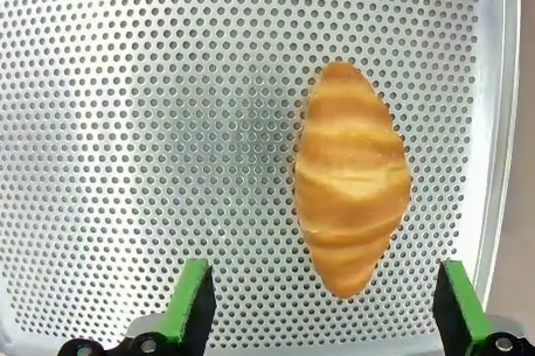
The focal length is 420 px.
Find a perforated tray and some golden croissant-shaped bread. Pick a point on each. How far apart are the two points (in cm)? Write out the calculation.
Perforated tray: pixel (134, 71), depth ≈ 24.1 cm
Golden croissant-shaped bread: pixel (353, 180), depth ≈ 22.2 cm
Offset in the image plane ≈ 14.8 cm
Depth offset = 24.1 − 22.2 = 1.9 cm
Total distance = √(offset in the image plane² + depth offset²) = √(14.8² + 1.9²) = 14.9 cm
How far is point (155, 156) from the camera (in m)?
0.250
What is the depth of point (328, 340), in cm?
29.6
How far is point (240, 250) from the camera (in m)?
0.270
